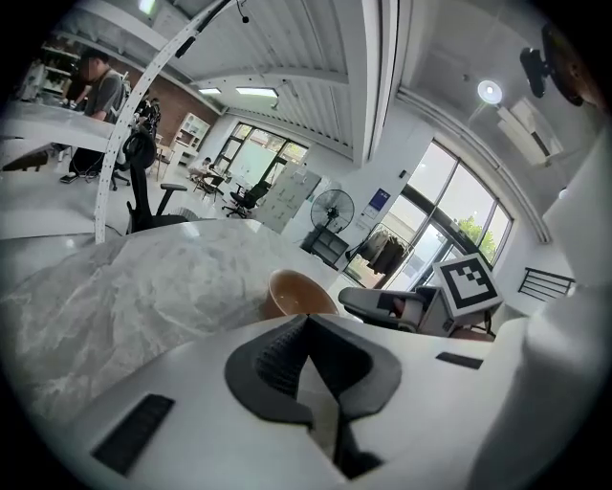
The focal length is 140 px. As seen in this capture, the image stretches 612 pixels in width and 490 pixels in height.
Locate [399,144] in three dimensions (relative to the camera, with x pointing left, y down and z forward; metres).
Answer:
(-2.248, -2.409, 2.719)

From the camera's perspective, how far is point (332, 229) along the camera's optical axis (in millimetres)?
3226

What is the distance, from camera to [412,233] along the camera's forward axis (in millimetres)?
3027

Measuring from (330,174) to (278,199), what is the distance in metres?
1.364

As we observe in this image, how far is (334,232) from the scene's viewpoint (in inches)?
126.71

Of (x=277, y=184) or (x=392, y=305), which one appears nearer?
(x=392, y=305)

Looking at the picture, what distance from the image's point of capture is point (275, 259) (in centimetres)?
35.7

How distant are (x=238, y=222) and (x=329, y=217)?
2196mm

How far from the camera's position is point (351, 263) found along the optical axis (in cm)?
349.0

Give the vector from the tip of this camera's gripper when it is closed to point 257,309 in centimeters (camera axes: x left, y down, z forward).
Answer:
(7.6, 3.8, 7.9)

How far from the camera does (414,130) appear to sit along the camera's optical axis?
8.381ft

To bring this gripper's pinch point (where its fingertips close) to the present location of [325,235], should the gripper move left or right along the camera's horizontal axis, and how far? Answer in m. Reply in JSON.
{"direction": "right", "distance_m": 0.434}

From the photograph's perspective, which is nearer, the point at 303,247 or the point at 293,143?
the point at 303,247

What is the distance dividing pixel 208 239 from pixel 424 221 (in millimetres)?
4081

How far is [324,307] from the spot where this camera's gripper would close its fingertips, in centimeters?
13.3

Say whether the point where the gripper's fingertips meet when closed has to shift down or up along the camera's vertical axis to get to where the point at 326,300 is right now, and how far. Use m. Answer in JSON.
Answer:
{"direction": "down", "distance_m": 0.041}

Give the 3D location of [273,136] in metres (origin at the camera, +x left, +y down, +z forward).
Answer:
(1.004, -3.436, 3.900)

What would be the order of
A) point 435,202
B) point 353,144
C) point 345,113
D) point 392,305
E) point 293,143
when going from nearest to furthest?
point 392,305 → point 345,113 → point 353,144 → point 435,202 → point 293,143

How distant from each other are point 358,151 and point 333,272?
9.502ft

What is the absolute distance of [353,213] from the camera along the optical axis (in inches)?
118.10

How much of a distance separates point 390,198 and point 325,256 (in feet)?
6.540

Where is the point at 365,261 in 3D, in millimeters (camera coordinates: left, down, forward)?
(-1472, 414, 3391)

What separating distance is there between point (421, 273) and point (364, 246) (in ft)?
5.521

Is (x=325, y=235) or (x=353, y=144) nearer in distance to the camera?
(x=353, y=144)

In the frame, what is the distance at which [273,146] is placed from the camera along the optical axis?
12.917 ft

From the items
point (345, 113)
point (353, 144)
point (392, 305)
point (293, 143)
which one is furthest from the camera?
point (293, 143)

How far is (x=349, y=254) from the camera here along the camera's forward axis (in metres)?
3.221
